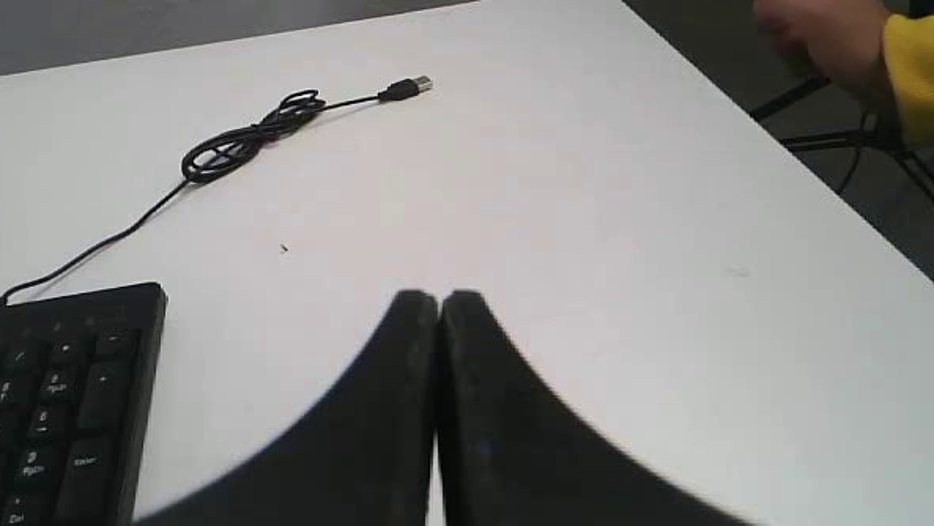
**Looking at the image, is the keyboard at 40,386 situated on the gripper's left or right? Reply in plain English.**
For alignment with the keyboard at 40,386, the direction of travel is left.

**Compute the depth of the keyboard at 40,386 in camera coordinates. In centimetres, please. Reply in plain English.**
The range from the camera to the keyboard at 40,386 is 33.0 cm.

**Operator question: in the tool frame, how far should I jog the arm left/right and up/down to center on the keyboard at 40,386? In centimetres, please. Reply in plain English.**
The in-plane displacement from the gripper axis to the keyboard at 40,386 amounts to 16.3 cm to the left and 12.7 cm down.

